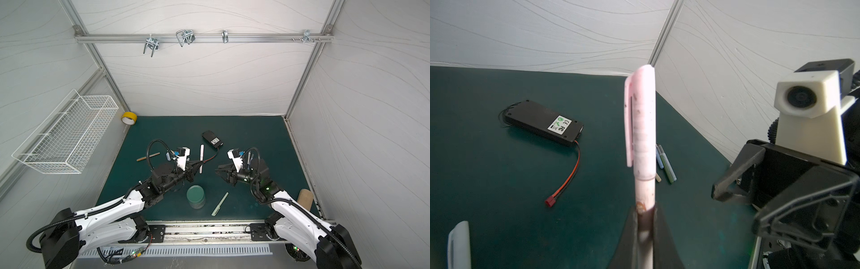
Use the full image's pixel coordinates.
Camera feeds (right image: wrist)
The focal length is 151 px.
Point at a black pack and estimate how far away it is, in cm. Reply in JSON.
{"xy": [534, 118], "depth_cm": 32.4}
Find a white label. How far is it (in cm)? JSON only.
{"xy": [560, 124], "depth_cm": 34.4}
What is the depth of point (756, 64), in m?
0.53
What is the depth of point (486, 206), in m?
0.22
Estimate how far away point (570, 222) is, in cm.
25.0
